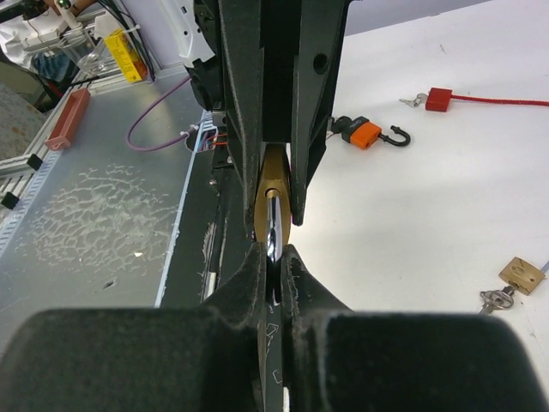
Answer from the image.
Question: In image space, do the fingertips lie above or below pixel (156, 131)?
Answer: below

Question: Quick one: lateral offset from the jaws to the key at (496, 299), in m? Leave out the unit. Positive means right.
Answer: +0.216

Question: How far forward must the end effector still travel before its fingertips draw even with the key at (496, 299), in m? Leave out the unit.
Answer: 0.062

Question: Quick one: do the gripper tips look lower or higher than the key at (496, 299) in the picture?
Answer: higher

